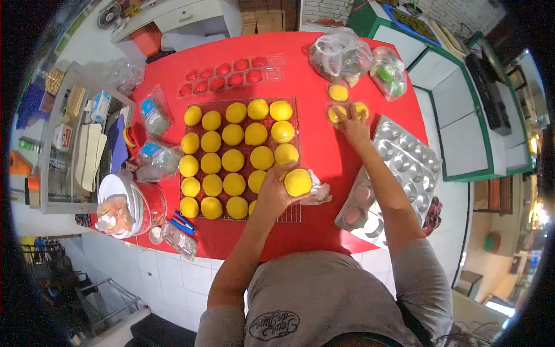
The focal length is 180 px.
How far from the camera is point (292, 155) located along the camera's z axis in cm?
50.9

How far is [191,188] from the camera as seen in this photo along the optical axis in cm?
50.5

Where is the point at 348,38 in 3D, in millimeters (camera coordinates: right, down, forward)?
(233, -461, 466)

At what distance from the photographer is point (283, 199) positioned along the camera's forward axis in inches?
16.47

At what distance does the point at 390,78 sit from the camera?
51.2cm

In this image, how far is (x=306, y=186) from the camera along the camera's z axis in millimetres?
415

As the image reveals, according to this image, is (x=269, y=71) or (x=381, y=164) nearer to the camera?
(x=381, y=164)

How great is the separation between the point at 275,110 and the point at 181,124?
0.35 meters

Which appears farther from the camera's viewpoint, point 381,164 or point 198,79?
point 198,79

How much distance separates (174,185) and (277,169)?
14.67 inches

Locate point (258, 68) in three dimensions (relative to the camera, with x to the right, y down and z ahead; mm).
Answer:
(-89, -378, 581)

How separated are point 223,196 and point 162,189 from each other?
22.9 centimetres

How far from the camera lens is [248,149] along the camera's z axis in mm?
560

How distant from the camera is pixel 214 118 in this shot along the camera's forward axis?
1.794 ft

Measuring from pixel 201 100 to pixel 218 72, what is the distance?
134 millimetres

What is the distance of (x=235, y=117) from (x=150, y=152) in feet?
1.02

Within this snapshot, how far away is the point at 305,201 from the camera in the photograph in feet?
1.65

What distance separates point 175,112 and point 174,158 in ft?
0.66

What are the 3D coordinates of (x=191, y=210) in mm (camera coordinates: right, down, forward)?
(-289, 128, 503)

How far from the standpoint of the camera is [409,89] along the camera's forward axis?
58.6 cm
